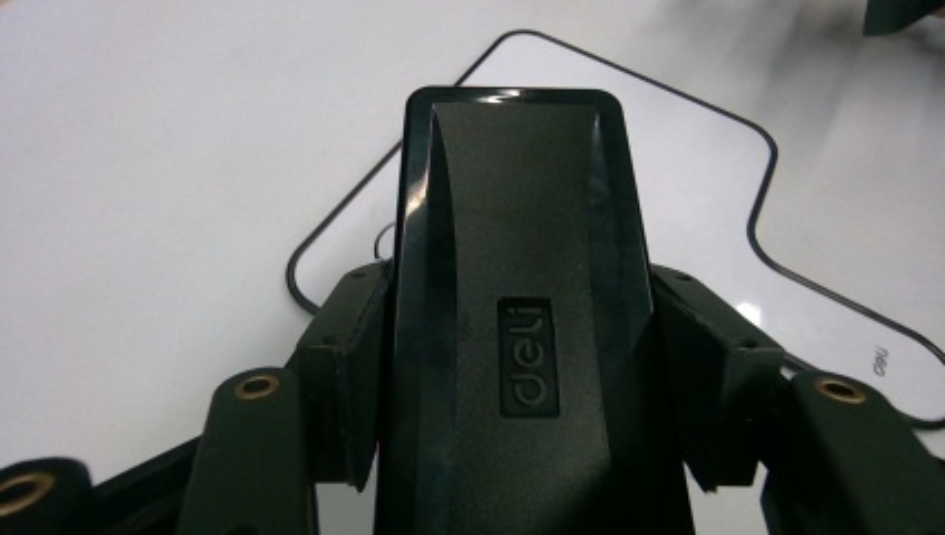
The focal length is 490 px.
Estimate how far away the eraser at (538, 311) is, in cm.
8.1
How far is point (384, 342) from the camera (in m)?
0.080
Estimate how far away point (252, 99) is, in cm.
25.2
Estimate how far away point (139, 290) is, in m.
0.196
